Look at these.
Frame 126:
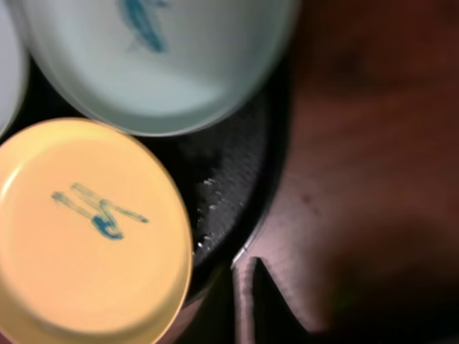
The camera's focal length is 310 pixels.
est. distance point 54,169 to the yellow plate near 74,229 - 2 inches
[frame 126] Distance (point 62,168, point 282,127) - 7 inches
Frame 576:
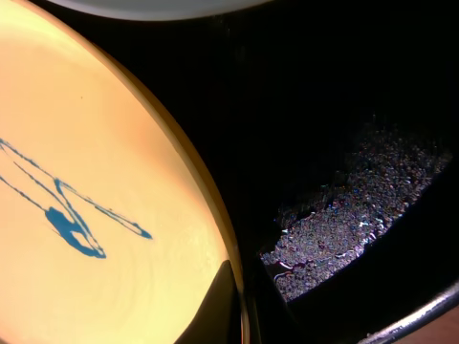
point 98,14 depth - 3 inches
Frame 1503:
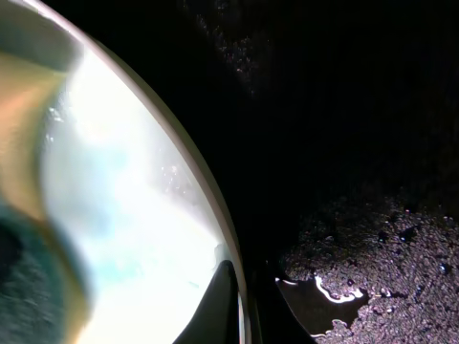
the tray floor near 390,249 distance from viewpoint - 3 inches
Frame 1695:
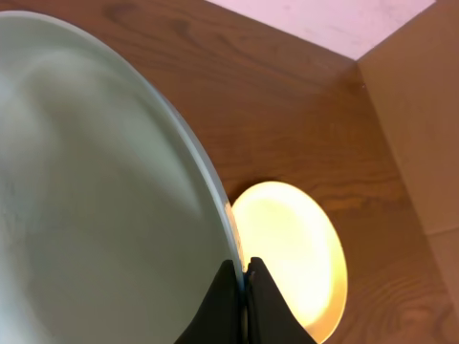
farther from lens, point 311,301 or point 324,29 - point 324,29
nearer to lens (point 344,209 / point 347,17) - point 344,209
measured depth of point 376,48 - 27 inches
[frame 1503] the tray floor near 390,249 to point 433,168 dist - 1 inch
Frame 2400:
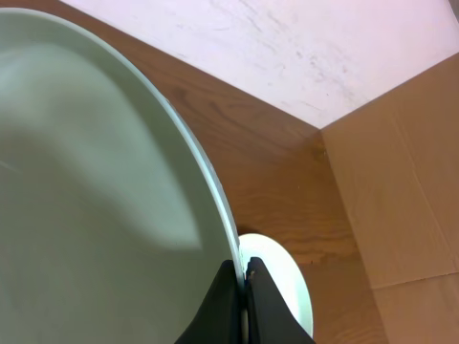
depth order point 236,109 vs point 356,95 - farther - point 356,95
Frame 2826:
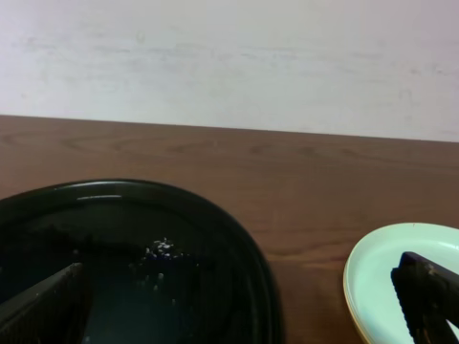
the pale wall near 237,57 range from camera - 22 inches
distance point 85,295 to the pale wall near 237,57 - 20 inches
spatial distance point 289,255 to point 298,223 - 2 inches
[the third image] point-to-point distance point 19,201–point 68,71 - 2 inches
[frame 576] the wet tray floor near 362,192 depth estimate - 4 inches
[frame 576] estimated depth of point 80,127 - 4 inches
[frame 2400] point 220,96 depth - 23 inches
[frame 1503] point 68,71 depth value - 3 inches
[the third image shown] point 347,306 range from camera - 4 inches
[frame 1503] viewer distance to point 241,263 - 4 inches
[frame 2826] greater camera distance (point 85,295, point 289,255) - point 289,255
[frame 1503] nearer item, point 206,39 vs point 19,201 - point 206,39
